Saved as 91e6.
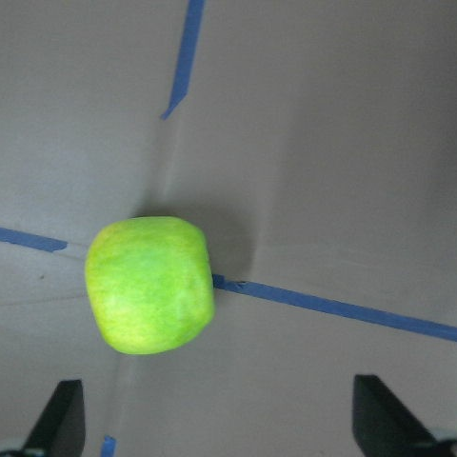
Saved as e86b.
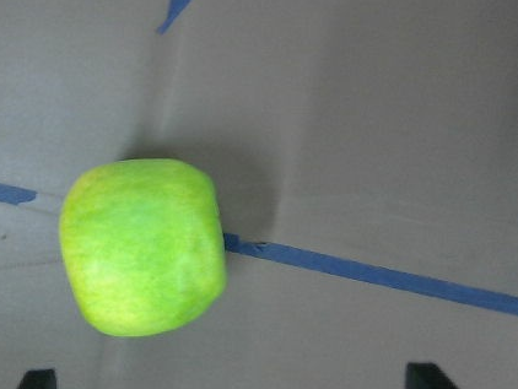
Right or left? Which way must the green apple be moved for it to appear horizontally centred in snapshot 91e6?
right

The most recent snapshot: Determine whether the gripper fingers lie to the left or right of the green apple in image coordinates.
right

